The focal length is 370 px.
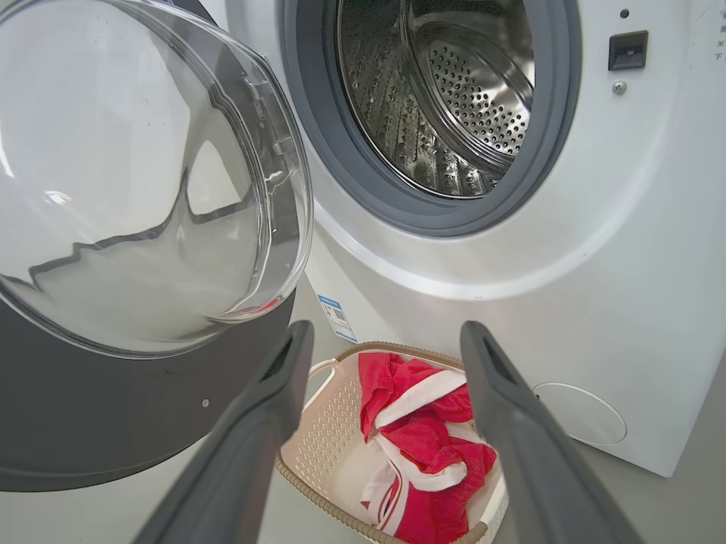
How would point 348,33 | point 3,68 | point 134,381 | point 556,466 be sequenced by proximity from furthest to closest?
point 348,33 → point 134,381 → point 3,68 → point 556,466

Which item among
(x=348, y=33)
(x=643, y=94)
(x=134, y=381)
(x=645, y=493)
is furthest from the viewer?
(x=348, y=33)

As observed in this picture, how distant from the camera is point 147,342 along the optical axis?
291 millimetres

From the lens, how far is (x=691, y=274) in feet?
0.872

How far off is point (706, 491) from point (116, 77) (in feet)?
2.289

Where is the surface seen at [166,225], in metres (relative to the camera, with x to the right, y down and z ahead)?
(-0.149, -0.035, 0.283)

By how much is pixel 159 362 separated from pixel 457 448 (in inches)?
13.65

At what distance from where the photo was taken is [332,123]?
495mm

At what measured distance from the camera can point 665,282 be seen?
0.925 feet

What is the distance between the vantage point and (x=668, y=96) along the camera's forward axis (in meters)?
0.225

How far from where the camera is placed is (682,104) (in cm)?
21.5

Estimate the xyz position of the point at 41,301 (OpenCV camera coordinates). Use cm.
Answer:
(-19.9, 1.8, 22.7)

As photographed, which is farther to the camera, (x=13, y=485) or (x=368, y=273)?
(x=368, y=273)

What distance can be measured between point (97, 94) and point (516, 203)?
34.6 cm

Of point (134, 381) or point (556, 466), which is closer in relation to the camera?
point (556, 466)

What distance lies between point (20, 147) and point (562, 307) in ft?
1.452

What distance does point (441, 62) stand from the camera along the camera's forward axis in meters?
0.620

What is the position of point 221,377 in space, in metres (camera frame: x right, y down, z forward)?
(-0.135, 0.101, 0.356)

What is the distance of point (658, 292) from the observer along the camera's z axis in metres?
0.291

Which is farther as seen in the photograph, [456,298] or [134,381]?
[456,298]

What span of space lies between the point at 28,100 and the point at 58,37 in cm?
4.5

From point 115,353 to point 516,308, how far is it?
1.236 feet

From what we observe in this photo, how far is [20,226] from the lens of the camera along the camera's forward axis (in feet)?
0.706
